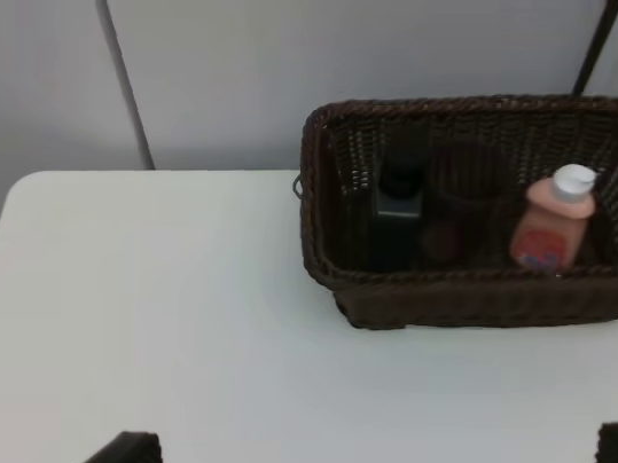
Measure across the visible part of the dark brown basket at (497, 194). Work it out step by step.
Actual size ≈ 19.4 cm
Endpoints: (496, 96), (500, 325)
Size in the image = √((500 − 496)² + (325 − 96)²) = 229 px
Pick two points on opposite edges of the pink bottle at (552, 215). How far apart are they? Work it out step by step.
Actual size ≈ 4.4 cm
Endpoints: (528, 208), (585, 226)
Size in the image = √((585 − 528)² + (226 − 208)²) = 60 px
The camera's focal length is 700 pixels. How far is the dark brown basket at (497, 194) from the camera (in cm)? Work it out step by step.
Depth = focal length × actual size / size in the image = 700 × 19.4 / 229 = 59.3 cm
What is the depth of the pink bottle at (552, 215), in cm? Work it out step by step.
Depth = focal length × actual size / size in the image = 700 × 4.4 / 60 = 51.3 cm
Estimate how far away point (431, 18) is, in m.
0.59
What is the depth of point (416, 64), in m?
0.62
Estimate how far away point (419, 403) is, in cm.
53.8
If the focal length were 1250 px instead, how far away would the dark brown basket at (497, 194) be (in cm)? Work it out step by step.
Depth = focal length × actual size / size in the image = 1250 × 19.4 / 229 = 105.9 cm
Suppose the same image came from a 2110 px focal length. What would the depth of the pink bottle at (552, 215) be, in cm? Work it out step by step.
Depth = focal length × actual size / size in the image = 2110 × 4.4 / 60 = 154.7 cm
